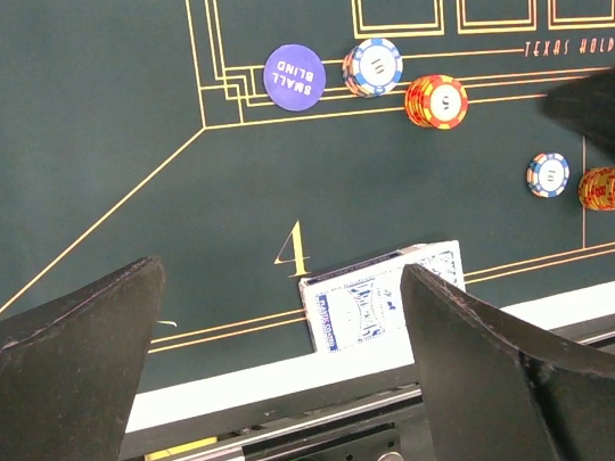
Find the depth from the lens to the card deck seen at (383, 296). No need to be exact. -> It's about 36 centimeters away.
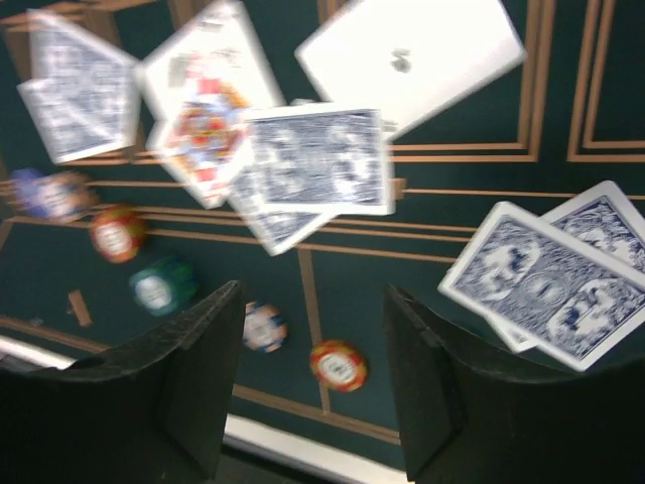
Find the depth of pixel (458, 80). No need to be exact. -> It's about 18 centimeters away.
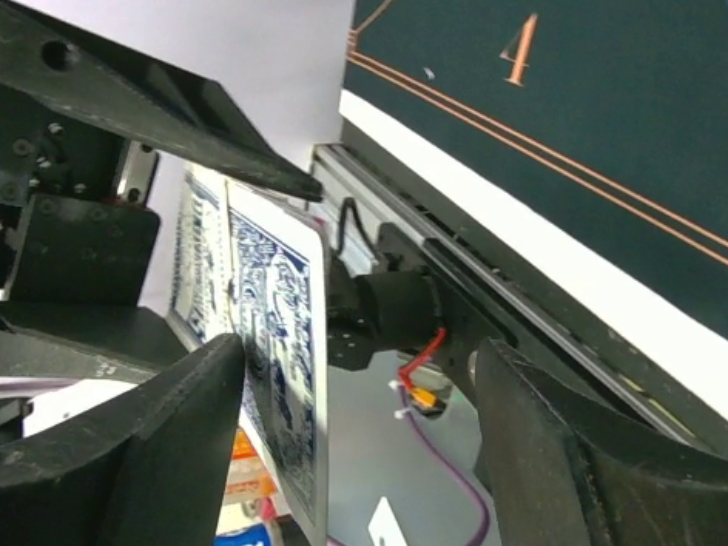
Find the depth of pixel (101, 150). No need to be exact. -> It's about 22 centimeters away.
